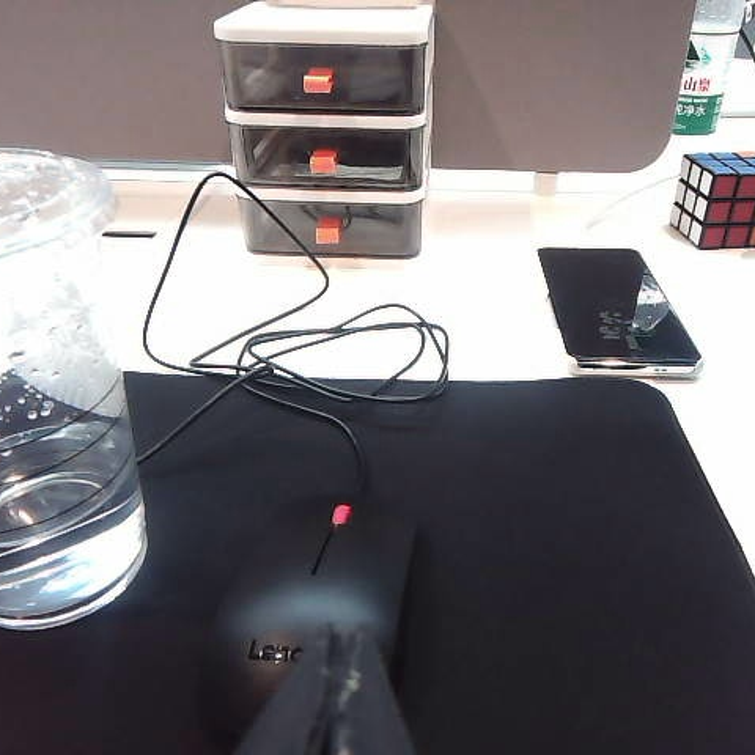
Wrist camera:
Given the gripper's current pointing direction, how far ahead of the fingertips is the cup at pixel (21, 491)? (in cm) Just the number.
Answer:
10.7
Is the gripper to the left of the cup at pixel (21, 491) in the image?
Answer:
no
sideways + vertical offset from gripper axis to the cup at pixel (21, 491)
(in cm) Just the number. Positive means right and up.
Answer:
[-11.5, -6.6]
